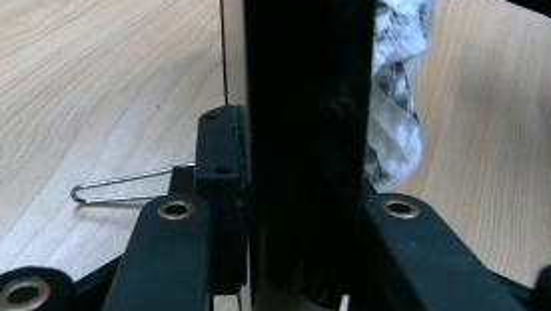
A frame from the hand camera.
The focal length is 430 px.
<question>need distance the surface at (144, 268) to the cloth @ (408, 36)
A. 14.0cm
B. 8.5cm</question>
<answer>A. 14.0cm</answer>
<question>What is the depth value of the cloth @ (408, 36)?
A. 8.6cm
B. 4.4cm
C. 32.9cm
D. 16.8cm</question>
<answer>D. 16.8cm</answer>
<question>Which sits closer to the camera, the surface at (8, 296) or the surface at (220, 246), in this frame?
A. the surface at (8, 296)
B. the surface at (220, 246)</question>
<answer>A. the surface at (8, 296)</answer>
